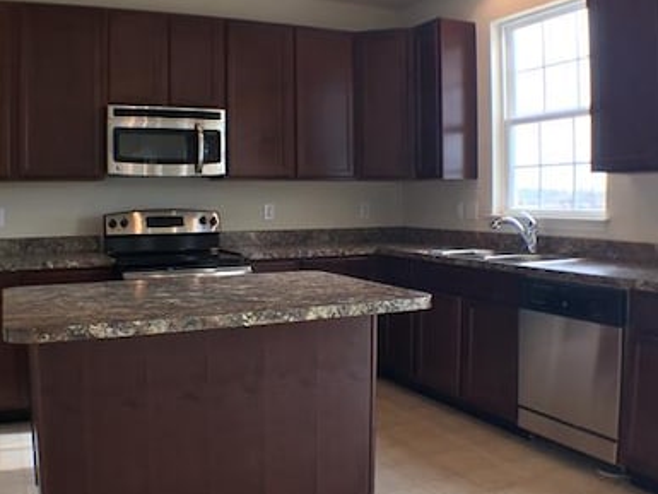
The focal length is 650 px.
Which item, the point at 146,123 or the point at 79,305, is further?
the point at 146,123

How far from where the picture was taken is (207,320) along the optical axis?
6.09 feet

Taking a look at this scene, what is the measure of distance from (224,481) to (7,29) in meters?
2.82

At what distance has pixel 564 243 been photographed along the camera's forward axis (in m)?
3.74

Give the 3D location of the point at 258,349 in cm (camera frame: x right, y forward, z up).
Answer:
(-24, 219, -35)

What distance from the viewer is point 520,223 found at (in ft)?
12.5

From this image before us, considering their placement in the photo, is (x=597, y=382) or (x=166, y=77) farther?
(x=166, y=77)

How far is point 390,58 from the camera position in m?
4.43

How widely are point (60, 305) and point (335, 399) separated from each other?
1.00 meters

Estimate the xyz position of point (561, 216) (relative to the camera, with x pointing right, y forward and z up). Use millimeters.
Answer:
(1314, 3804, 173)

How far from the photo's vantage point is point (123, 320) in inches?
69.3

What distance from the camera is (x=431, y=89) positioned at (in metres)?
4.29

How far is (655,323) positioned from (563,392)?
57 cm

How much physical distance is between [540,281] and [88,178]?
8.45 feet

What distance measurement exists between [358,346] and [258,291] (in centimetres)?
42

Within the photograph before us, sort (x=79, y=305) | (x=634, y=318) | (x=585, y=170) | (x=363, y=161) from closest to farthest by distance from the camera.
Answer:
(x=79, y=305) < (x=634, y=318) < (x=585, y=170) < (x=363, y=161)

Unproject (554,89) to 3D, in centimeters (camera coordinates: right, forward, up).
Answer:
(131, 391, 91)

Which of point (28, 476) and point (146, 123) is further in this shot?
point (146, 123)

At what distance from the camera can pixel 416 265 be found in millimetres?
4030

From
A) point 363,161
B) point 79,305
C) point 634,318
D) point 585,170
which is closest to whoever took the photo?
point 79,305

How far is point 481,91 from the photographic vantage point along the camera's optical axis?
14.1ft

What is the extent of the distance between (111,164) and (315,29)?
5.35 ft

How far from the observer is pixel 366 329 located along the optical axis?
238 cm
